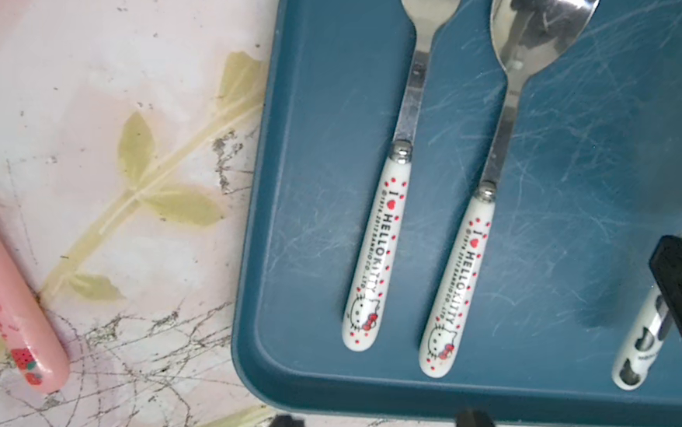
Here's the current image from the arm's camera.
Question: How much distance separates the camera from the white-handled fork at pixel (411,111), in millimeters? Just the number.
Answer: 188

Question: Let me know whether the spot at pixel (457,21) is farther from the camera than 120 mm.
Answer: yes

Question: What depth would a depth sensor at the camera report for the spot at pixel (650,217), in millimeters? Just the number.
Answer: 222

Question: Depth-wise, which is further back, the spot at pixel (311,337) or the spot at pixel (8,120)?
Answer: spot at pixel (311,337)

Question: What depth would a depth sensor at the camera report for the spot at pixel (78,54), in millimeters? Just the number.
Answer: 181

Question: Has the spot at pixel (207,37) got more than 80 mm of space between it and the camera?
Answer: yes

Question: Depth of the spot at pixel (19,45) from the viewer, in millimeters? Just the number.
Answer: 179

